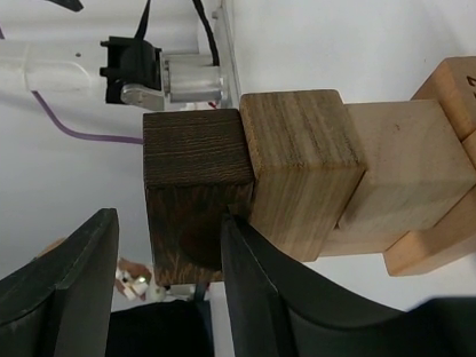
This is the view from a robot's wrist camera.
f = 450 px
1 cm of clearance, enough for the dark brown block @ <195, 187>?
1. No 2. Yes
1.
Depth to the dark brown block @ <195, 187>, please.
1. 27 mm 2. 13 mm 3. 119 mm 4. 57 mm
3.
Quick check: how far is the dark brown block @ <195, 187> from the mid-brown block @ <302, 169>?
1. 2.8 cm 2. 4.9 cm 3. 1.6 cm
1.
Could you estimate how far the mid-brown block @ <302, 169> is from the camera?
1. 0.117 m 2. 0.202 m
1.
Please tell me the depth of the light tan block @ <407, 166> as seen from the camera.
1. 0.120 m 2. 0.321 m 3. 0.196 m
1.
